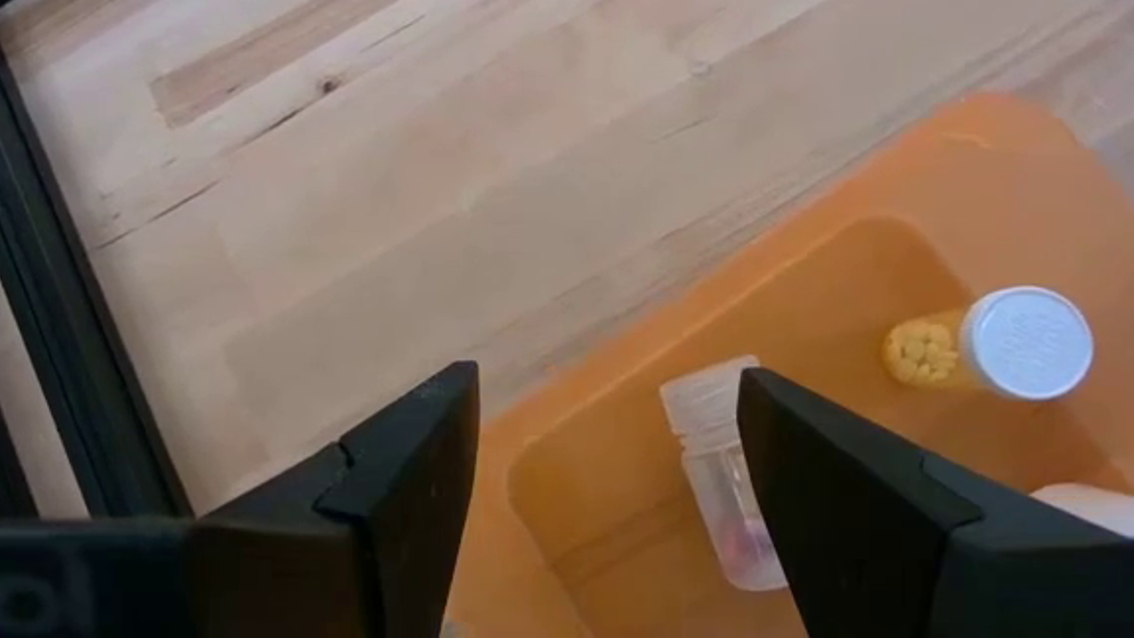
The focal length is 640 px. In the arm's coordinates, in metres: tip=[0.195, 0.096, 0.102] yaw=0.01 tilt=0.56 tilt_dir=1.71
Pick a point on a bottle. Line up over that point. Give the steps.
Bottle: at (697, 394)
Going straight down, the gripper lands at: (618, 412)
Gap right in the image ≈ 0.024 m
Gap up in the image ≈ 0.005 m
Image right, in the arm's axes = (cos(yaw), sin(yaw)) = (cos(0.01), sin(0.01)) = (1.000, 0.010)
Image up, in the arm's axes = (-sin(yaw), cos(yaw)) = (-0.010, 1.000)
Move = gap right × image right + gap up × image up = 0.024 × (1.000, 0.010) + 0.005 × (-0.010, 1.000) = (0.024, 0.005) m
Goal = tip + move = (0.195, 0.096) + (0.024, 0.005) = (0.219, 0.101) m
Length of the move = √(0.024² + 0.005²) = 0.025 m
Lined up to begin with (within 0.02 m)? 0.025 ≥ 0.02, so no
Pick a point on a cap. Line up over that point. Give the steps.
Cap: at (1024, 329)
Going straight down, the gripper lands at: (618, 412)
Gap right in the image ≈ 0.096 m
Gap up in the image ≈ 0.017 m
Image right, in the arm's axes = (cos(yaw), sin(yaw)) = (cos(0.01), sin(0.01)) = (1.000, 0.010)
Image up, in the arm's axes = (-sin(yaw), cos(yaw)) = (-0.010, 1.000)
Move = gap right × image right + gap up × image up = 0.096 × (1.000, 0.010) + 0.017 × (-0.010, 1.000) = (0.096, 0.018) m
Goal = tip + move = (0.195, 0.096) + (0.096, 0.018) = (0.291, 0.114) m
Length of the move = √(0.096² + 0.018²) = 0.098 m
Lined up to begin with (within 0.02 m)? 0.098 ≥ 0.02, so no
